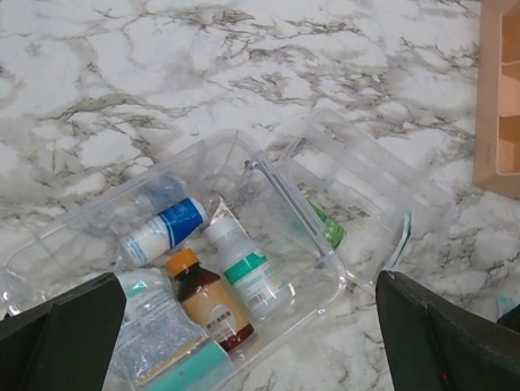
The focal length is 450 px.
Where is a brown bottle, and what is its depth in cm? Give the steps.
Position in the image: (206, 299)
Edge pixels: (174, 256), (239, 343)
Apparent size = √((239 − 174)² + (343 − 256)²) = 109 px
Physical size ≈ 9.7 cm
Depth = focal length × physical size ÷ apparent size = 450 × 9.7 ÷ 109 = 40.0 cm
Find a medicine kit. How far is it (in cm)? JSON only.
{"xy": [227, 245], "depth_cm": 42.0}
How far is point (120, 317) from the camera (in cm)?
14.7
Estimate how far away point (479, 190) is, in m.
0.565
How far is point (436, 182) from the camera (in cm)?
55.0
